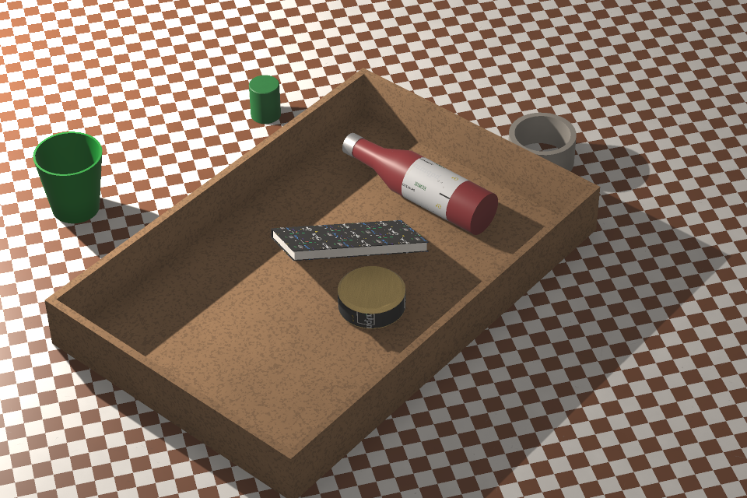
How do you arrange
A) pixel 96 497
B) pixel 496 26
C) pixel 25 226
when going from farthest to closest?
pixel 496 26 → pixel 25 226 → pixel 96 497

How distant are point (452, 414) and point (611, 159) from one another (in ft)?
1.719

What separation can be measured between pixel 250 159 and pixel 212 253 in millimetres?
137

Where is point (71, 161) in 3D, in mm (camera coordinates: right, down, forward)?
(-403, -117, 2524)

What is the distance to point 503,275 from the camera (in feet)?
7.637

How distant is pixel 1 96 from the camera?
8.901ft

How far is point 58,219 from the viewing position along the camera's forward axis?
251.3 centimetres

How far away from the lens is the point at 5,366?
7.601 feet

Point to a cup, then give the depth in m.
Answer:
(71, 174), 2.437 m

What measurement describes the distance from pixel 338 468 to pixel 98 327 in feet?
1.103

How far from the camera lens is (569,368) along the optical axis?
2.307 metres

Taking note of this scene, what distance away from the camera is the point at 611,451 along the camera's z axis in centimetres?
220.7

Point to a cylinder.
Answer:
(264, 99)

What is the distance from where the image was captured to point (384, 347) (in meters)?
2.332

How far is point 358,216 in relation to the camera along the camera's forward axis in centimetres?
251.0

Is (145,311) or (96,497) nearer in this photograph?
(96,497)

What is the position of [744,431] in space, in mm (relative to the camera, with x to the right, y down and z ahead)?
(437, 215, 2229)

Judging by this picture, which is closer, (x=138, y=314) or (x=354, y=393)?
(x=354, y=393)

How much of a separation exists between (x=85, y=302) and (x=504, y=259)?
1.769ft
